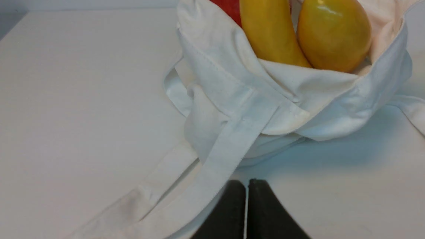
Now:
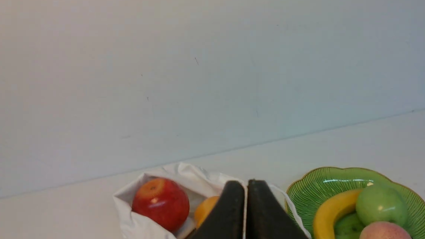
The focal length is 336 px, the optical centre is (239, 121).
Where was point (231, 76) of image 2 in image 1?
out of view
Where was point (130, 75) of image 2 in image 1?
out of view
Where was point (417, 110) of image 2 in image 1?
out of view
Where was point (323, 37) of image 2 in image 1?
out of view
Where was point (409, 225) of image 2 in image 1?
out of view
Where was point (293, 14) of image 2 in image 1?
out of view
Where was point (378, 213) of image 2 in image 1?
out of view
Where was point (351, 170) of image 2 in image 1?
out of view
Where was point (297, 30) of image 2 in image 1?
out of view
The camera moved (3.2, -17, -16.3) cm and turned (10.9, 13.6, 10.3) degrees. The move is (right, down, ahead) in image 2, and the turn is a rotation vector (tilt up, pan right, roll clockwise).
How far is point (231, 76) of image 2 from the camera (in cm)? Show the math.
Match in image 1: out of view, so can't triangulate
Depth ≈ 70.3 cm
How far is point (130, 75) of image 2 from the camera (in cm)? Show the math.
Match in image 1: out of view, so can't triangulate
Depth ≈ 63.0 cm
